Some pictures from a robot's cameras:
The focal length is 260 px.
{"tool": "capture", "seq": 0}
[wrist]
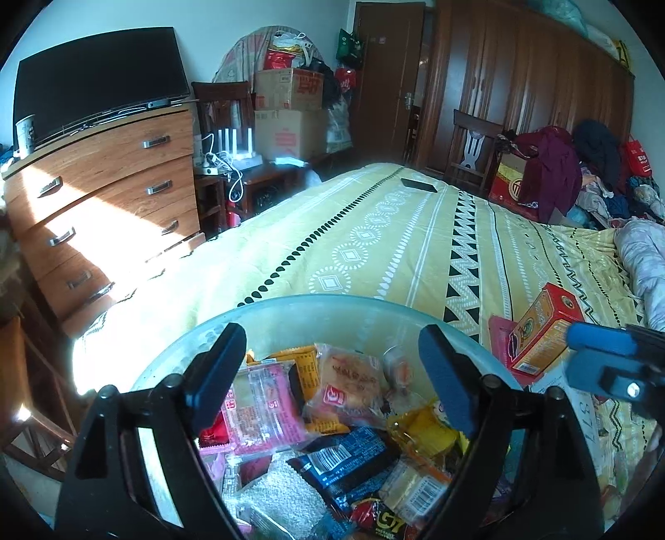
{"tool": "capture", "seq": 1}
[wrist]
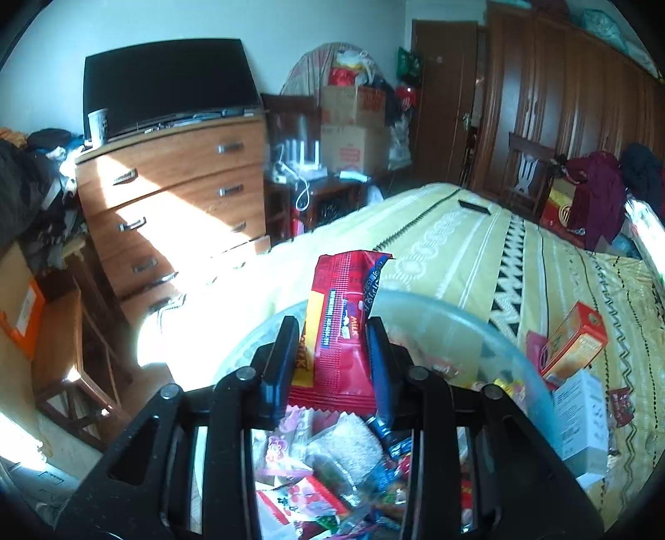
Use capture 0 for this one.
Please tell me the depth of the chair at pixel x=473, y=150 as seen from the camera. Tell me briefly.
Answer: The scene depth at the chair at pixel x=473, y=150 is 155.4cm.
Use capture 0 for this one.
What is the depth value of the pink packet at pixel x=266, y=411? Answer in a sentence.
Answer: From the lens, the pink packet at pixel x=266, y=411 is about 15.5cm away.
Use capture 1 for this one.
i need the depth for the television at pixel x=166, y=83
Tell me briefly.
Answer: The television at pixel x=166, y=83 is at a depth of 69.3cm.
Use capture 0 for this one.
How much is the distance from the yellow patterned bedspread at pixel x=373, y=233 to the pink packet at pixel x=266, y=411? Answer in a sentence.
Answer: The direct distance between the yellow patterned bedspread at pixel x=373, y=233 and the pink packet at pixel x=266, y=411 works out to 50.0cm.
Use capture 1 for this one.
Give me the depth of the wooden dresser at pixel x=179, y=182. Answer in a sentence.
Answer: From the lens, the wooden dresser at pixel x=179, y=182 is about 76.7cm away.
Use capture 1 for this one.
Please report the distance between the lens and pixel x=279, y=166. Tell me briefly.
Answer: The distance between the lens and pixel x=279, y=166 is 120.2cm.
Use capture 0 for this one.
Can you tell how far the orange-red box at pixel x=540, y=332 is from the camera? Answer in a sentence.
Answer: The distance between the camera and the orange-red box at pixel x=540, y=332 comes out to 26.6cm.
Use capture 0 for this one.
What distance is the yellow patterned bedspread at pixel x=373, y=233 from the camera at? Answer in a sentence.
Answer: The z-distance from the camera to the yellow patterned bedspread at pixel x=373, y=233 is 59.7cm.
